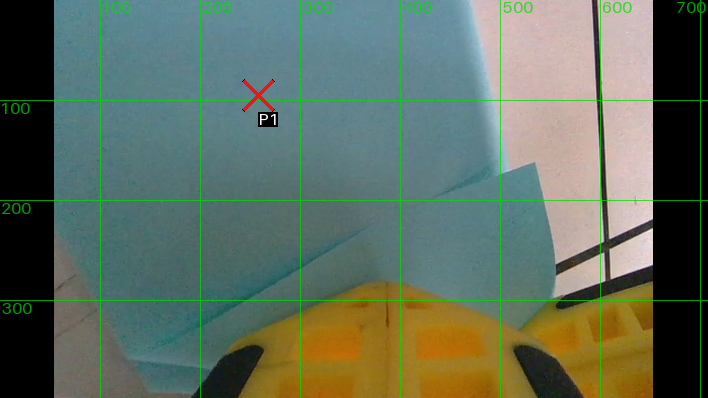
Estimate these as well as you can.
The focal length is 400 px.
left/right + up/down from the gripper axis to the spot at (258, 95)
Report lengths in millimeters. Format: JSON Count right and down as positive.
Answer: {"right_mm": -25, "down_mm": -48}
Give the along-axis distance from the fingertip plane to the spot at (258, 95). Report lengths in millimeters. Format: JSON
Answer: {"answer_mm": 7}
